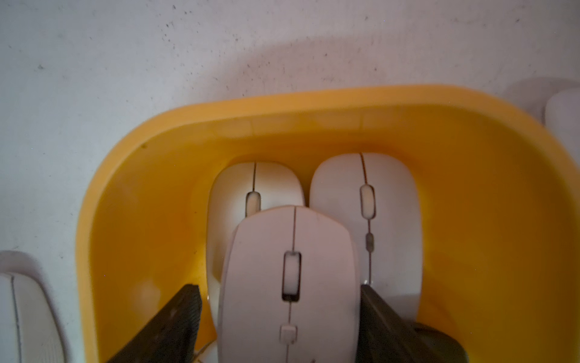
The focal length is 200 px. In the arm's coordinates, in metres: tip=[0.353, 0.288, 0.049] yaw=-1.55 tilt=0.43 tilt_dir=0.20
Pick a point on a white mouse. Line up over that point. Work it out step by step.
White mouse: pixel (363, 189)
Spot straight below the gripper: (283, 297)
Gap right in the picture ≈ 0.039 m
Gap up in the picture ≈ 0.047 m
Picture right, in the arm's axes = (cos(yaw), sin(yaw)) = (cos(-1.55), sin(-1.55)) = (0.021, -1.000)
Picture up, in the arm's axes = (-sin(yaw), cos(yaw)) = (1.000, 0.021)
Move = gap right × picture right + gap up × picture up = 0.039 × (0.021, -1.000) + 0.047 × (1.000, 0.021) = (0.048, -0.038) m
Goal = tip + move = (0.353, 0.288) + (0.048, -0.038) = (0.401, 0.250) m
Distance to move = √(0.048² + (-0.038)²) = 0.061 m
Already lined up (within 0.02 m)? 0.061 ≥ 0.02, so no
